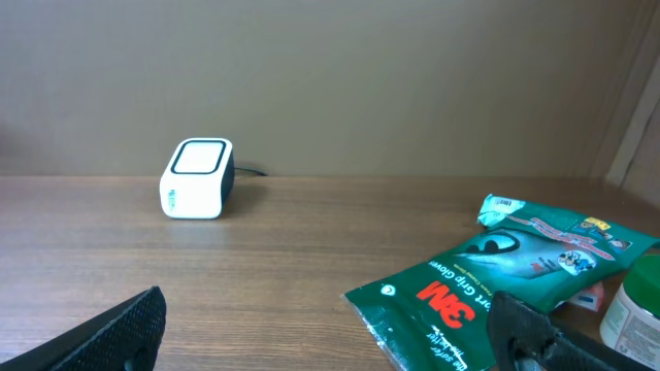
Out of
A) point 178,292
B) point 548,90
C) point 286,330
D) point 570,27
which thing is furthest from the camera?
point 548,90

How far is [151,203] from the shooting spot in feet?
1.765

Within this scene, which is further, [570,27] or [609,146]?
[609,146]

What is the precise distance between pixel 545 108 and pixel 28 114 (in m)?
0.917

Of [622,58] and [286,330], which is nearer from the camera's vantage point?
[286,330]

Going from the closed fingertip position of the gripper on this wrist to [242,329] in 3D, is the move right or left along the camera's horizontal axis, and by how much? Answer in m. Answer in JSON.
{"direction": "left", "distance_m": 0.080}

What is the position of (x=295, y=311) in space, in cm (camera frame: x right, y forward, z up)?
(-3.2, 33.8, -12.9)

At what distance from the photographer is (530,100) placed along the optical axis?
0.578 metres

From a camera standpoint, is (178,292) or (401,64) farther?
(401,64)

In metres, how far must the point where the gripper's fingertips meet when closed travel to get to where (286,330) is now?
0.248

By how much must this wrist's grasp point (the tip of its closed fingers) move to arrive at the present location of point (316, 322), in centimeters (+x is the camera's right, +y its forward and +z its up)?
(-1.0, 23.1, -10.0)

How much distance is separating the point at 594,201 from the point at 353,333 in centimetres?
50.5

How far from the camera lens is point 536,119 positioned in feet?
1.942

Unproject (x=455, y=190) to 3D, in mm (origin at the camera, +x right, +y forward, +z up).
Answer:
(229, 594, -10)

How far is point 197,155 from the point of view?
51.8 cm

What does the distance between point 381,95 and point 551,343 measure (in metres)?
0.542

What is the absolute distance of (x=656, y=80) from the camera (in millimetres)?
551

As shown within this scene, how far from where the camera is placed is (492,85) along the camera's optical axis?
567 mm

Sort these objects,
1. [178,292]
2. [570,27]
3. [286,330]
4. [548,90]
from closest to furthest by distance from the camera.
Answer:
[286,330], [178,292], [570,27], [548,90]

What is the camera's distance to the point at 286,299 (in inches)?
13.89

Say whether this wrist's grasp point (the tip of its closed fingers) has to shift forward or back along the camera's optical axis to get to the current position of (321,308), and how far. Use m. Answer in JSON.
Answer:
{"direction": "forward", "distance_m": 0.247}

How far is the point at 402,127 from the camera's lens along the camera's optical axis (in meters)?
0.601

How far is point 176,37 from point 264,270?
1.323 ft

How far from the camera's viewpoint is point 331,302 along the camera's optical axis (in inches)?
13.79

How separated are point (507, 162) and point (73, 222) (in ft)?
2.413

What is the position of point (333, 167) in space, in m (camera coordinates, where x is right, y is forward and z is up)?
(0.013, 0.635, 0.032)

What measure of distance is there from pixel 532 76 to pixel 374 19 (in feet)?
0.938
